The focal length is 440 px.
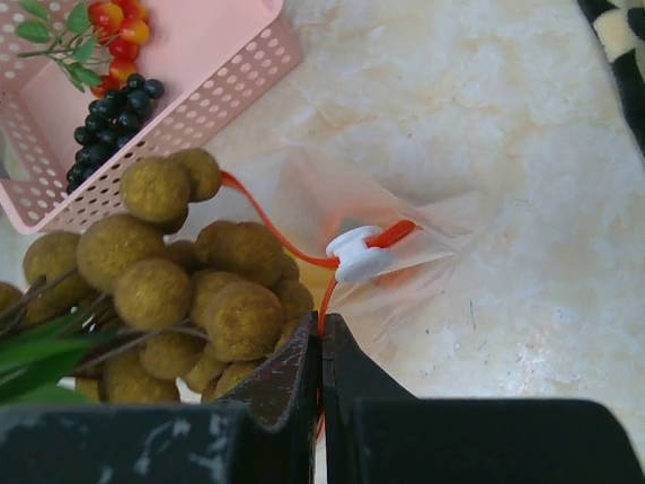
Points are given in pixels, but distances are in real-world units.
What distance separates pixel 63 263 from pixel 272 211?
0.250m

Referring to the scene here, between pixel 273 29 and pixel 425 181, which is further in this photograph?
pixel 425 181

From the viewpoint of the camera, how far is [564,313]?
1.103ft

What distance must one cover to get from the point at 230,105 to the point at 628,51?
31.6 cm

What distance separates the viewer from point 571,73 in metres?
0.346

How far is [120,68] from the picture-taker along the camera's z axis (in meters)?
0.435

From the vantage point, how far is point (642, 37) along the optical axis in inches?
12.54

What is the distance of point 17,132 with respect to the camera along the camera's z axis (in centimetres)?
44.7

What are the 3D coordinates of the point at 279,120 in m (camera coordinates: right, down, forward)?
(-0.040, -0.112, 0.411)

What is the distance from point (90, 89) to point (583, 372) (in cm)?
50.7

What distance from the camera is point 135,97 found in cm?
41.1

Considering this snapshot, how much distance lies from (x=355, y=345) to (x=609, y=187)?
0.318m

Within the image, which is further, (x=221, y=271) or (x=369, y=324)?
(x=369, y=324)

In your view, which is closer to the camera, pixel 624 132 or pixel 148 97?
pixel 624 132

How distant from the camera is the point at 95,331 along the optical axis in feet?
0.476

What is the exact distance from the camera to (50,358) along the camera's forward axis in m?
0.128

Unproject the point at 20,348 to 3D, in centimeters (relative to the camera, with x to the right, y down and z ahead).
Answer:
(-8.7, 3.1, 12.8)
